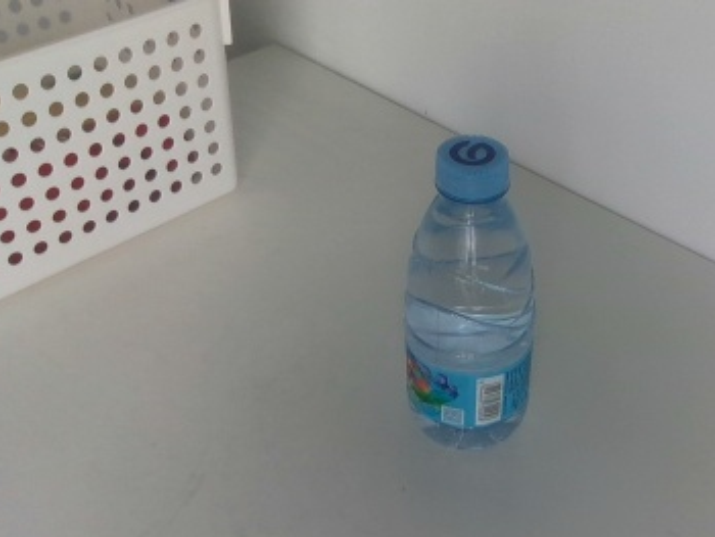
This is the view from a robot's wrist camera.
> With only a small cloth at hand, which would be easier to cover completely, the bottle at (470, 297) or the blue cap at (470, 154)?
The blue cap
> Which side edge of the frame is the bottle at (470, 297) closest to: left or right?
Right
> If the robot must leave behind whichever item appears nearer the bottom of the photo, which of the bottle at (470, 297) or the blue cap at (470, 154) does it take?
The blue cap
